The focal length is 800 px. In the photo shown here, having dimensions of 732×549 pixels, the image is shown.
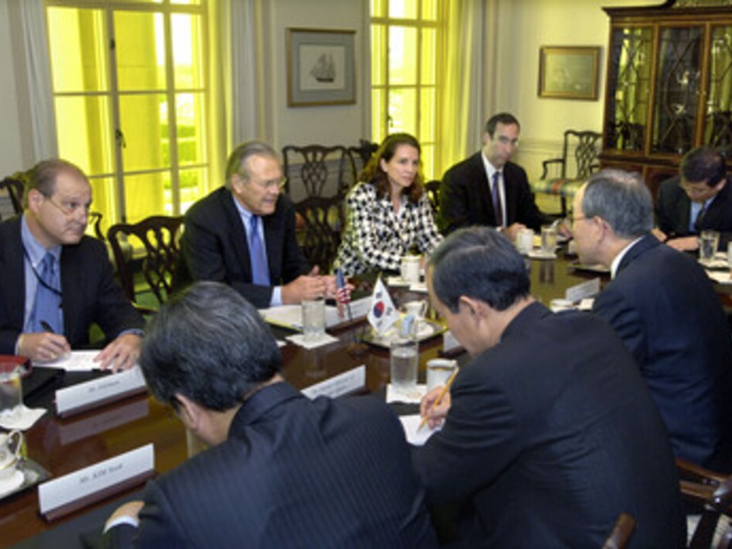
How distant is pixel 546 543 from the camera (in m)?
1.44

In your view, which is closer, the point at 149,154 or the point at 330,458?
the point at 330,458

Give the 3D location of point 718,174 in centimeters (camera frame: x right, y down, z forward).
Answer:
(175, -50, 395)

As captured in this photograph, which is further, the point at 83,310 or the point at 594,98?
the point at 594,98

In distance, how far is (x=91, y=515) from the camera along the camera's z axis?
5.07 feet

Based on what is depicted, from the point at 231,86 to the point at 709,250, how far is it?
13.1ft

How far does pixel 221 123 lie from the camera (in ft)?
21.2

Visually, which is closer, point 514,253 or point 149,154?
point 514,253

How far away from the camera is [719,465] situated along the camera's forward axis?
2162mm

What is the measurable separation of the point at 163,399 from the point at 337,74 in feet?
19.7

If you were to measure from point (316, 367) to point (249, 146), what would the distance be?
1.17 meters

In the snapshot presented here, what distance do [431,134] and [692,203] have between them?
14.9 ft

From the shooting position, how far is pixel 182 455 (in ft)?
5.89

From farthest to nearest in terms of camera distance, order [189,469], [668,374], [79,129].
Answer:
[79,129]
[668,374]
[189,469]

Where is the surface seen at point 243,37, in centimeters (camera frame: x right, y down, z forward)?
(-96, -186, 630)

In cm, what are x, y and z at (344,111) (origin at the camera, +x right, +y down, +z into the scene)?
(-19, -145, 716)

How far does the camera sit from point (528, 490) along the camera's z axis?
1.48 meters

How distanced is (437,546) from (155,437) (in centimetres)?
81

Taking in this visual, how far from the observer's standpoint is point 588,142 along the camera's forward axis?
804 centimetres

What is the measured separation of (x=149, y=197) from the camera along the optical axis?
6475mm

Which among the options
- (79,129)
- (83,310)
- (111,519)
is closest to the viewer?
(111,519)

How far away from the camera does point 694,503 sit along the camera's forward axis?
5.81 ft

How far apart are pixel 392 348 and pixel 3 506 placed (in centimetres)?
100
